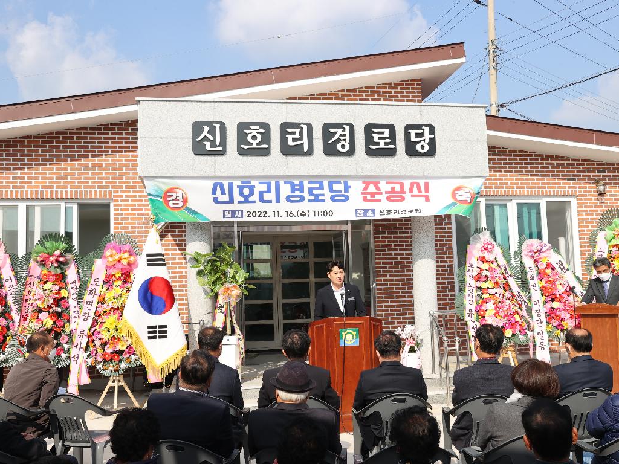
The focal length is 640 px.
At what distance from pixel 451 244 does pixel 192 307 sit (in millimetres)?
4546

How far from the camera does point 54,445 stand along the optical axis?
192 inches

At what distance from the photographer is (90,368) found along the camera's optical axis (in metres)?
9.38

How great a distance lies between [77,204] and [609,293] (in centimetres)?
757

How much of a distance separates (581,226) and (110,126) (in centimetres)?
797

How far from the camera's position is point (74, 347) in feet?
26.0

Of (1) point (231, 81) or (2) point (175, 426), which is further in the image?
(1) point (231, 81)

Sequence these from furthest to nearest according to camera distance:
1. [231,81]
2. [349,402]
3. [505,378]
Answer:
[231,81] > [349,402] > [505,378]

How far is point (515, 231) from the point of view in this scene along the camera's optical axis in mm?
10911

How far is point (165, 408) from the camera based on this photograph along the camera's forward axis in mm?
3822

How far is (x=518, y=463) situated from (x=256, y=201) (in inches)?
221

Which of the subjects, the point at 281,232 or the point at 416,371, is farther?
the point at 281,232

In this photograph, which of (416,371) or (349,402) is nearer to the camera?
(416,371)

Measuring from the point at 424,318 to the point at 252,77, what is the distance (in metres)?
4.33

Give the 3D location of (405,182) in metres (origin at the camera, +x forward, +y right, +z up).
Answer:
(8.86, 1.34, 0.69)

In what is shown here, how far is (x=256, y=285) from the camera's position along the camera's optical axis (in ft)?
40.3

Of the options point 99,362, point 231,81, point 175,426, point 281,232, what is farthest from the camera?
point 281,232

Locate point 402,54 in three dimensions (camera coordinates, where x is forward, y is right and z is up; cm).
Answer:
(997, 145, 279)

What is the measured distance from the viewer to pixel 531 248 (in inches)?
370

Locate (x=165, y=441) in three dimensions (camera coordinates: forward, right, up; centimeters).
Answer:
(349, -78, -114)

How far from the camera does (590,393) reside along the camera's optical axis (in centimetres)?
451

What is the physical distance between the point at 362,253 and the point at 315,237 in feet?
5.14

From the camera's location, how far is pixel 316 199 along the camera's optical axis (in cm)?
861
